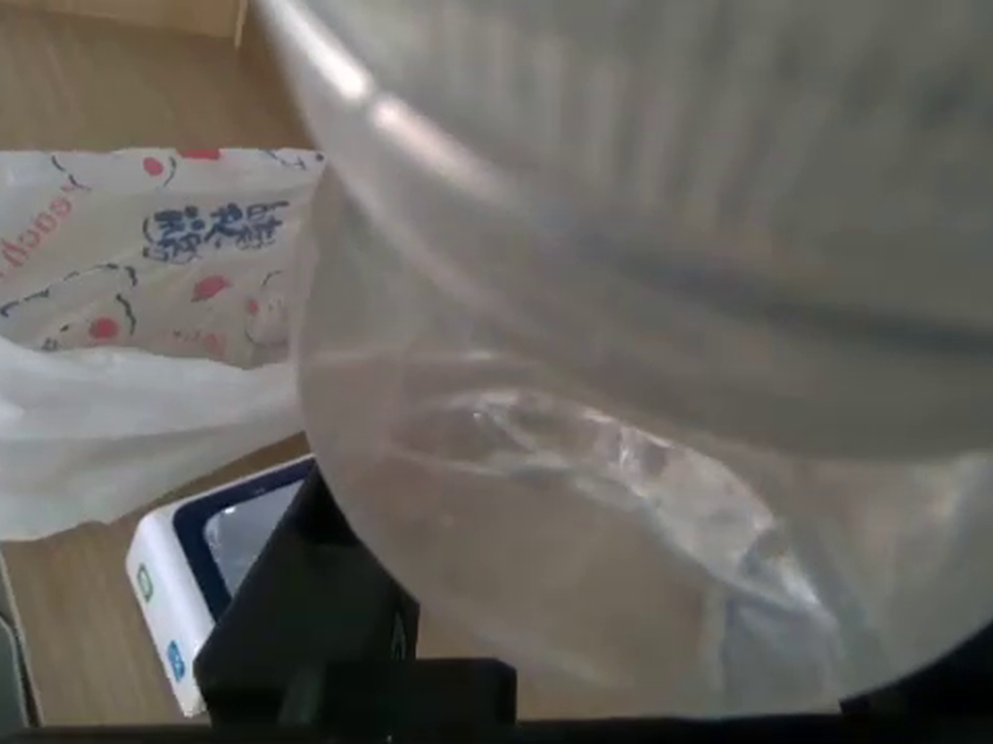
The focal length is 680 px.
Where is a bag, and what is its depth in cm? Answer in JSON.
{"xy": [85, 354], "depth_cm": 32.4}
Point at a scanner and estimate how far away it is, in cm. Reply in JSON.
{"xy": [218, 569], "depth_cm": 34.3}
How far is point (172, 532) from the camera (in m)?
0.35
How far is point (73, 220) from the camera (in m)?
0.40
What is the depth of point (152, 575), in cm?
34.8
